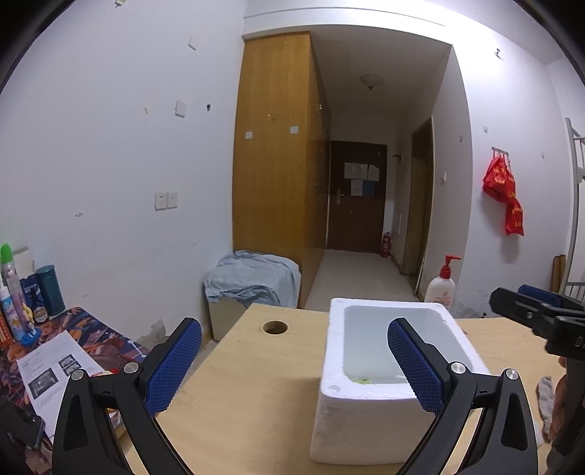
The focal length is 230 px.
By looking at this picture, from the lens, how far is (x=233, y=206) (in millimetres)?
1773

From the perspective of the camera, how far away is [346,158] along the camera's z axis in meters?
3.808

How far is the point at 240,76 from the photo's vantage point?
1455 mm

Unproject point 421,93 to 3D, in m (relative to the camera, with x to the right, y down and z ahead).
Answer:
(1.594, -2.009, 1.931)

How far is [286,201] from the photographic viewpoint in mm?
1672

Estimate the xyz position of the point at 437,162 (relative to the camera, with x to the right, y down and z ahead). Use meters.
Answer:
(1.481, -0.959, 1.847)

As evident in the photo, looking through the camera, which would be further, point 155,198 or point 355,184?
point 355,184

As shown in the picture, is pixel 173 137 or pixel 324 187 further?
pixel 324 187

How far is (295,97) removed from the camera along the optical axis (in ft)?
4.720

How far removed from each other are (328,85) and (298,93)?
1492mm

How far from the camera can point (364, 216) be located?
4.001 meters

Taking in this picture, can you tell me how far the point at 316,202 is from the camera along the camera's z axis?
2.405m

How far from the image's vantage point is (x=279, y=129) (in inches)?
60.40

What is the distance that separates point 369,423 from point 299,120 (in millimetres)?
1771

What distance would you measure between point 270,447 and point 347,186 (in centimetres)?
414.0

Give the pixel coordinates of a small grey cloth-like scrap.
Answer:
(544, 387)

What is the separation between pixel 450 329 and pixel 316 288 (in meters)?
2.333

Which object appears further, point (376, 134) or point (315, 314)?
point (376, 134)
